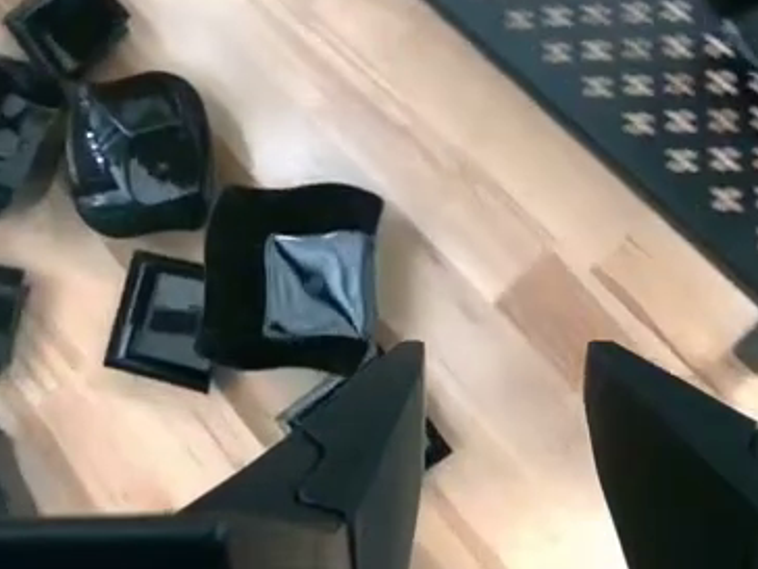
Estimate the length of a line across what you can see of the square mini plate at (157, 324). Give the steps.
Physical span ≈ 6.1 cm
Edge pixels: (155, 378), (184, 261)
Span in pixels = sqrt((184 - 155)^2 + (378 - 261)^2) = 121 px
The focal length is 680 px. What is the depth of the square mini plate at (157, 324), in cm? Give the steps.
Depth = focal length * physical span / span in pixels = 680 * 6.1 / 121 = 34.3 cm
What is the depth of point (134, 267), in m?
0.354
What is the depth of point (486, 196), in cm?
33.5
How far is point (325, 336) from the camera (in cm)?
30.8
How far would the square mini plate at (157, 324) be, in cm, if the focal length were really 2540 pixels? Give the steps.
Depth = focal length * physical span / span in pixels = 2540 * 6.1 / 121 = 128.0 cm
